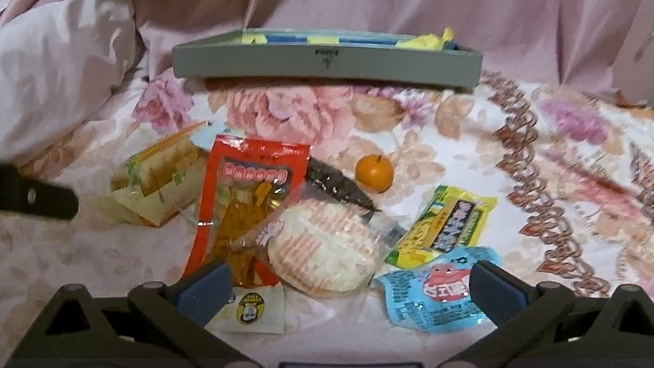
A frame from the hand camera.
Suppose the camera faces due south. Is the yellow bread pack seen at (159,183) on the east or west side of the blue jelly pack seen at (434,290)? Format: JSON
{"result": "east"}
The arm must reach the yellow bread pack seen at (159,183), starting from the yellow-green candy bar; which direction across the image is that, right or left? Format: JSON
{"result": "left"}
Once the image is turned upside down by a half-turn rotation, is the yellow-green candy bar on the right or left of the round rice cracker pack seen at (323,243)? Format: JSON
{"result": "left"}
Someone behind the camera has a finger on the round rice cracker pack seen at (323,243). Should I tell them to slide it left or right to reach the blue jelly pack seen at (434,290)? Format: JSON
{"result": "right"}
If you slide a card upward over the picture from the bottom, which of the round rice cracker pack seen at (323,243) or the yellow bread pack seen at (159,183) disappears sooner? Format: JSON
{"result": "the round rice cracker pack"}
